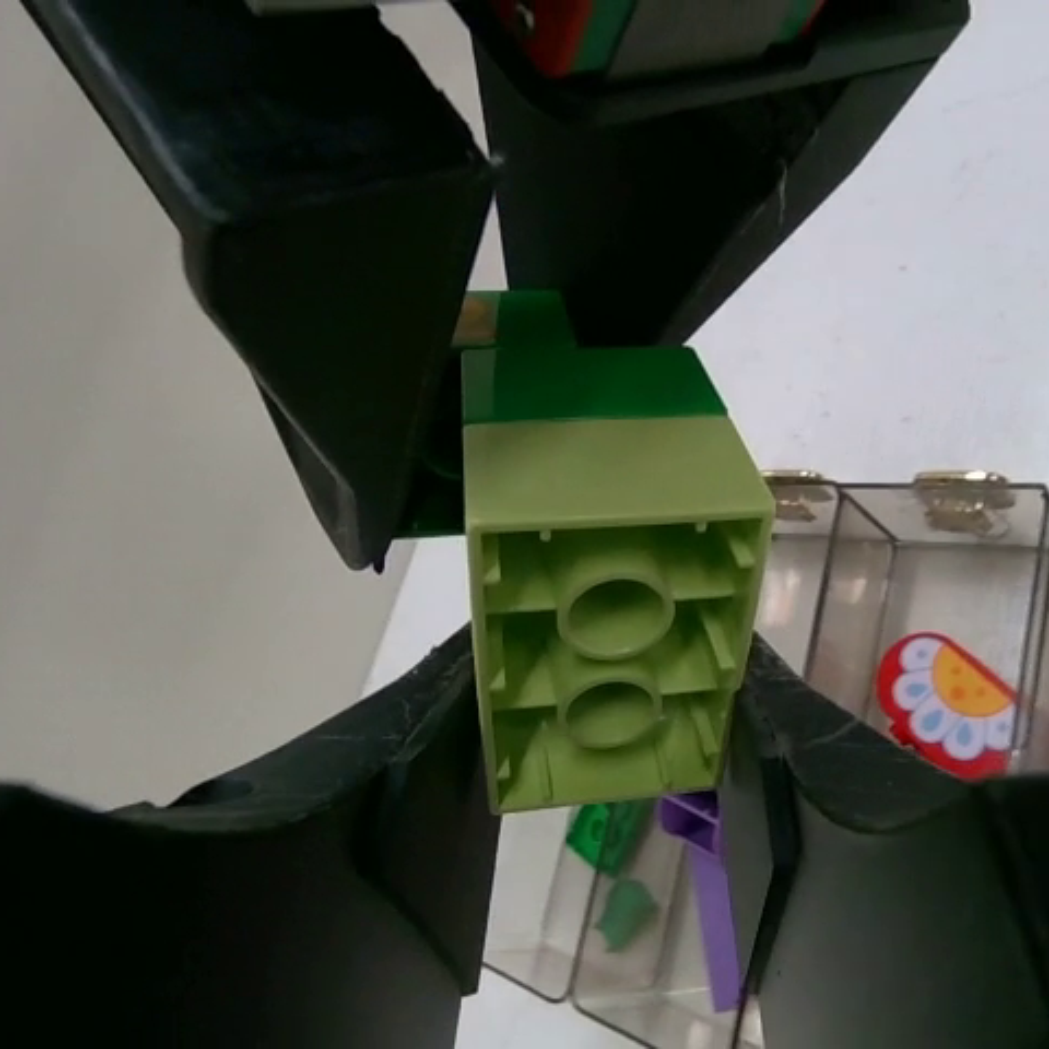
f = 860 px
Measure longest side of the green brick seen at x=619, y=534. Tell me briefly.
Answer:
The longest visible dimension of the green brick seen at x=619, y=534 is 4.9 centimeters.
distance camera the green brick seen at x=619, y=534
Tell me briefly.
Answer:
The camera is separated from the green brick seen at x=619, y=534 by 9.7 centimeters.
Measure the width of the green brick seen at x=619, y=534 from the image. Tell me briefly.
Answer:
The true width of the green brick seen at x=619, y=534 is 3.2 centimeters.
